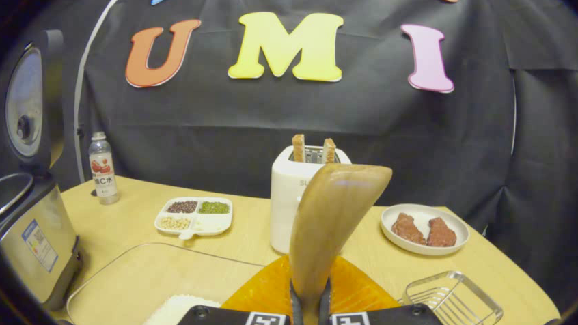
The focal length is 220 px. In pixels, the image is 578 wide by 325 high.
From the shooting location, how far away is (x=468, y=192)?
2.035ft

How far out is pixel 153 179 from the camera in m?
0.672

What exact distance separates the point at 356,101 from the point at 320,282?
0.622 metres

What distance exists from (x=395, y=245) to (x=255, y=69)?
0.653m

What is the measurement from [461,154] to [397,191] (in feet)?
0.953

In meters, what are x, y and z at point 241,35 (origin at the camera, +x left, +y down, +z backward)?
(0.166, -0.477, -0.607)

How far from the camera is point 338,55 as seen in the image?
0.601 m

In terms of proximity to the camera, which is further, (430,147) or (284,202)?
(430,147)

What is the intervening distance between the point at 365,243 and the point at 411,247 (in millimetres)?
90

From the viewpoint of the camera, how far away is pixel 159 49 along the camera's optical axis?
1.897 feet

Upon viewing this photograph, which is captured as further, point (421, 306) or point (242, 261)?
point (242, 261)

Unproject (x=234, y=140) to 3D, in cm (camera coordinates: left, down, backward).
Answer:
(16.8, -7.5, -66.1)

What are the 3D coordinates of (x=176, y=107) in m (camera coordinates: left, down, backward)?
(0.369, -0.204, -0.632)

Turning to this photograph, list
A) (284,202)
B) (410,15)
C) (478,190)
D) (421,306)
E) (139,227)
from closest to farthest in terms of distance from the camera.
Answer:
1. (421,306)
2. (284,202)
3. (139,227)
4. (410,15)
5. (478,190)

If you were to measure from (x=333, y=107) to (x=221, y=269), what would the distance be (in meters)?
0.555

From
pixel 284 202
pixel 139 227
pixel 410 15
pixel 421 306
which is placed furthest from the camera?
pixel 410 15

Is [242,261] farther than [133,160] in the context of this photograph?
No

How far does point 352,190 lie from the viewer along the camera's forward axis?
81 mm

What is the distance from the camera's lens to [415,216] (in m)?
0.449

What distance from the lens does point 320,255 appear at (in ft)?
0.283

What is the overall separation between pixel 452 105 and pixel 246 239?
0.764m

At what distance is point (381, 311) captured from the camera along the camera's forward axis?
6.1 centimetres

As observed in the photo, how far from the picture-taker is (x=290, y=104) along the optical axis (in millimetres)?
637
